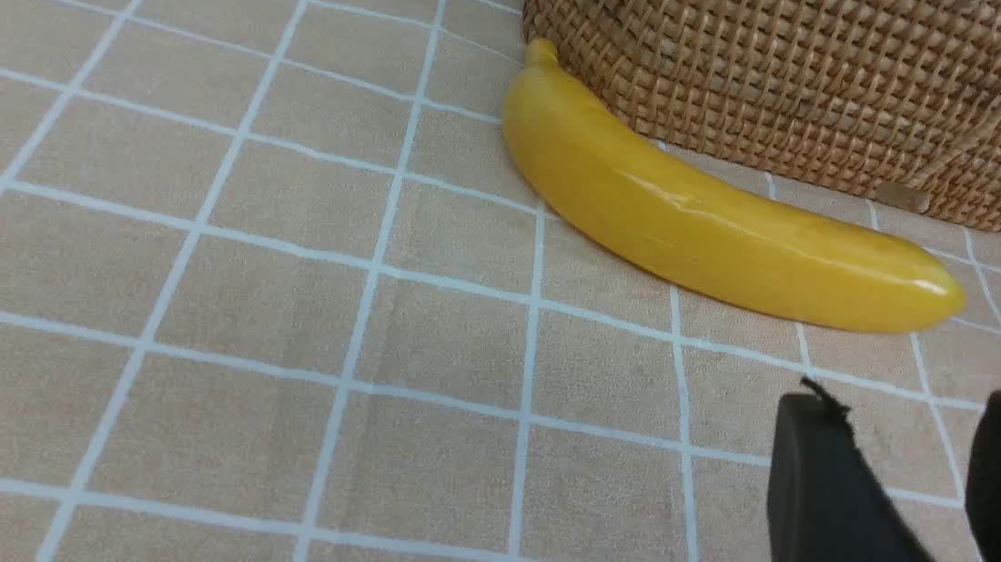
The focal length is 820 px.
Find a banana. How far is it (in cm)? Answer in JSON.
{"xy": [718, 225], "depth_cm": 25.6}
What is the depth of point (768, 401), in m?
0.266
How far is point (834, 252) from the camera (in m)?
0.266
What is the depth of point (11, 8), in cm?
26.3
